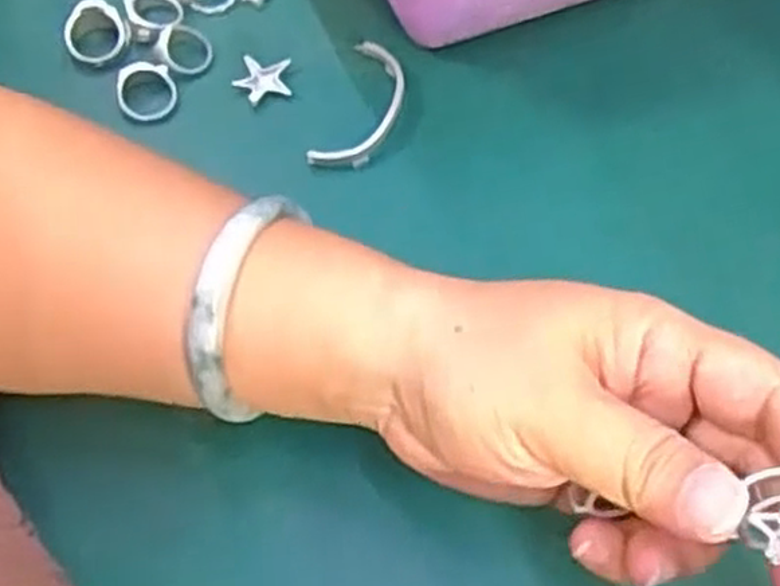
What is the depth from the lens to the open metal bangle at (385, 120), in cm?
38.9
